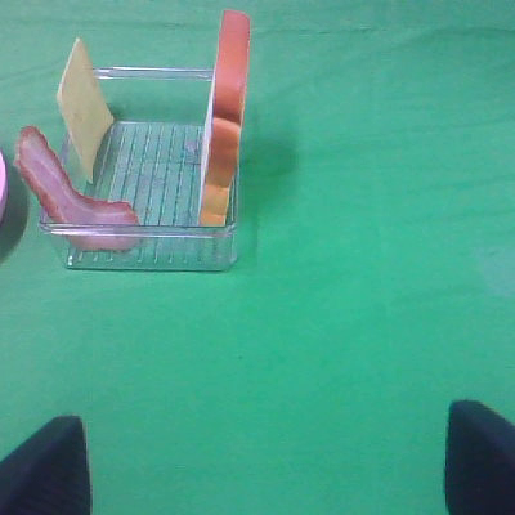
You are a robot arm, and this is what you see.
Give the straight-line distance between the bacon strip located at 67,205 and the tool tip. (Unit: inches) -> 15 inches
